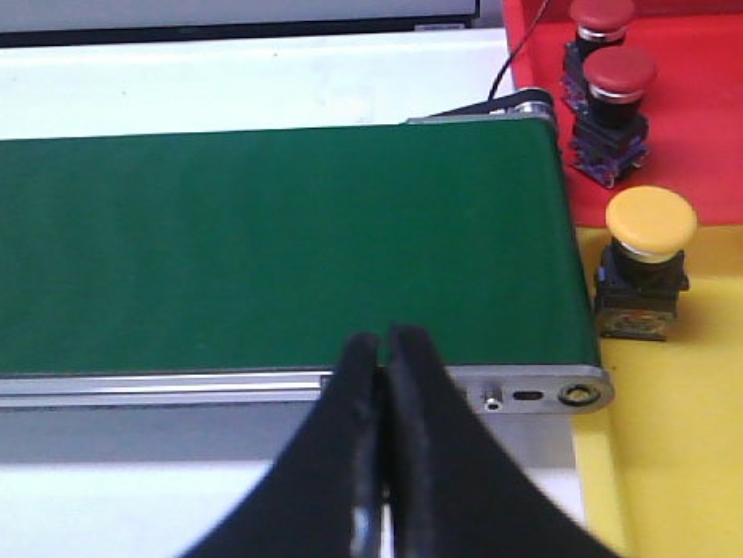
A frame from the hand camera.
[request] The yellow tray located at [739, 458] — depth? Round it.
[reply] It's 0.34 meters away.
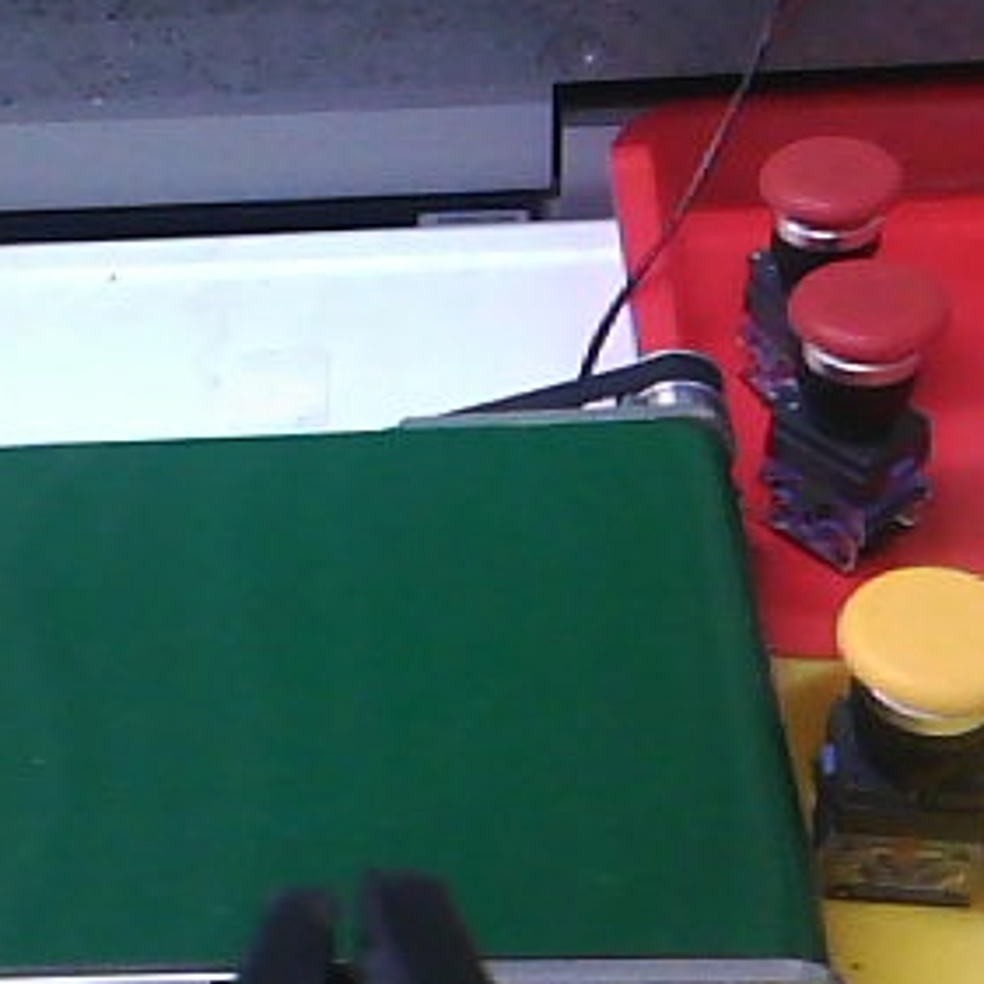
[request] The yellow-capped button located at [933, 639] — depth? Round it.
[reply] It's 0.34 meters away.
